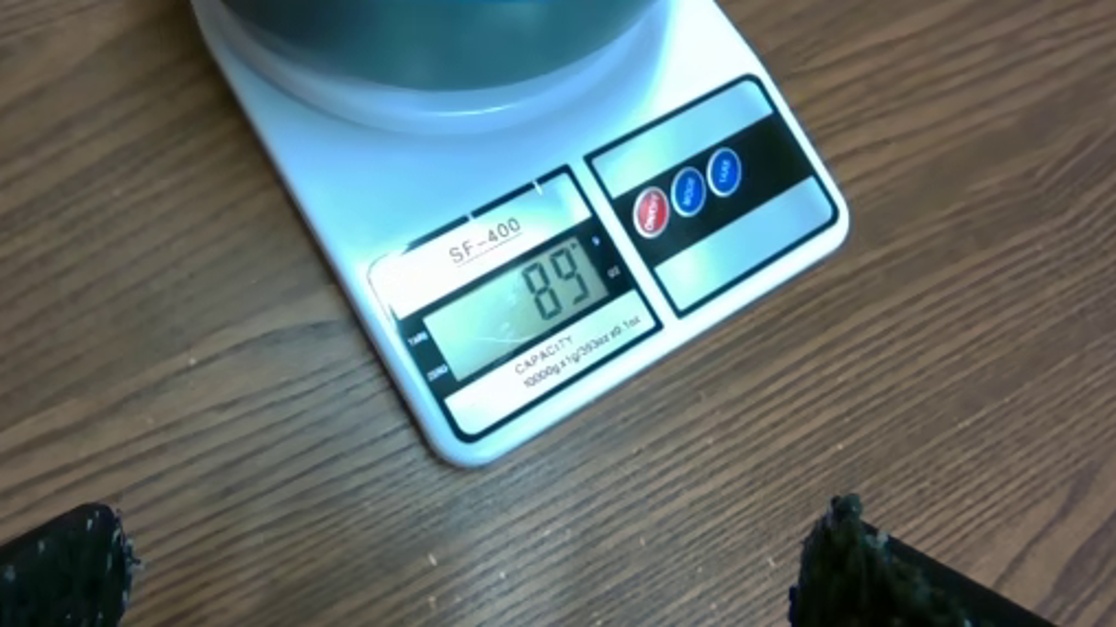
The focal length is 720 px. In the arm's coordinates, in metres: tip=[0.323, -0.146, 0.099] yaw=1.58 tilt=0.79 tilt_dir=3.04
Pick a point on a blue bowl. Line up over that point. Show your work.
Blue bowl: pixel (433, 38)
Spot straight below the gripper: (430, 541)
Error right in the image ≈ -0.007 m
Error up in the image ≈ 0.097 m
Image right, in the arm's axes = (cos(yaw), sin(yaw)) = (cos(1.58), sin(1.58)) = (-0.009, 1.000)
Image up, in the arm's axes = (-sin(yaw), cos(yaw)) = (-1.000, -0.009)
Move = error right × image right + error up × image up = -0.007 × (-0.009, 1.000) + 0.097 × (-1.000, -0.009) = (-0.097, -0.008) m
Target = tip + move = (0.323, -0.146) + (-0.097, -0.008) = (0.226, -0.154) m
Distance to move = √((-0.097)² + (-0.008)²) = 0.097 m
Already lined up (within 0.02 m)? 0.097 ≥ 0.02, so no
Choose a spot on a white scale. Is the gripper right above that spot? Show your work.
White scale: pixel (558, 215)
Spot straight below the gripper: (430, 541)
Error right in the image ≈ 0.033 m
Error up in the image ≈ 0.089 m
Image right, in the arm's axes = (cos(yaw), sin(yaw)) = (cos(1.58), sin(1.58)) = (-0.009, 1.000)
Image up, in the arm's axes = (-sin(yaw), cos(yaw)) = (-1.000, -0.009)
Move = error right × image right + error up × image up = 0.033 × (-0.009, 1.000) + 0.089 × (-1.000, -0.009) = (-0.089, 0.032) m
Target = tip + move = (0.323, -0.146) + (-0.089, 0.032) = (0.234, -0.114) m
Distance to move = √((-0.089)² + 0.032²) = 0.095 m
Lined up (within 0.02 m)? 0.095 ≥ 0.02, so no
